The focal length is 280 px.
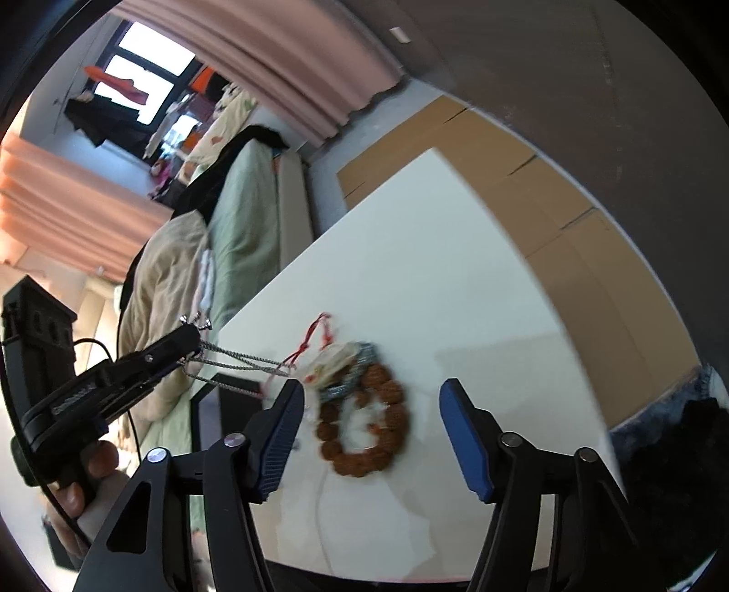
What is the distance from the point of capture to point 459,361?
7.00 inches

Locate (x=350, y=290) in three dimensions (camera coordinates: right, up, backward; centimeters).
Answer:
(-1.7, 2.2, -26.9)

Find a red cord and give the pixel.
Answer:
(315, 337)

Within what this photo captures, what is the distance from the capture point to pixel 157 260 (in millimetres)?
632

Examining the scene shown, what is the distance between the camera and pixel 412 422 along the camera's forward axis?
0.608 feet

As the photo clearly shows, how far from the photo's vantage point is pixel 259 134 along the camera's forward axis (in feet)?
3.490

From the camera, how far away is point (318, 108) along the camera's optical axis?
1.230m

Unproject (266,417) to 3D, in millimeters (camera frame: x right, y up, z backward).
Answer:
(-36, -37, -90)

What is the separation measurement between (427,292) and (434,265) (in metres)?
0.023

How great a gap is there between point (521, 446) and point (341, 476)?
0.182 meters

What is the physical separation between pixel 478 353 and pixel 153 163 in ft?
8.494

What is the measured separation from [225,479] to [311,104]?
5.446 feet

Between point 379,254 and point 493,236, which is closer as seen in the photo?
point 493,236

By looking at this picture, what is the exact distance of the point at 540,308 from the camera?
15.0cm

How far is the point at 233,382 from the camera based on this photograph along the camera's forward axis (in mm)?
290

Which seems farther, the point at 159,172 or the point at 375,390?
the point at 159,172

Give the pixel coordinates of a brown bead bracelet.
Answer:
[365,424]

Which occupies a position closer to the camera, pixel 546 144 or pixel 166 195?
pixel 546 144

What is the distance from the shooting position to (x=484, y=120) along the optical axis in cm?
79.6
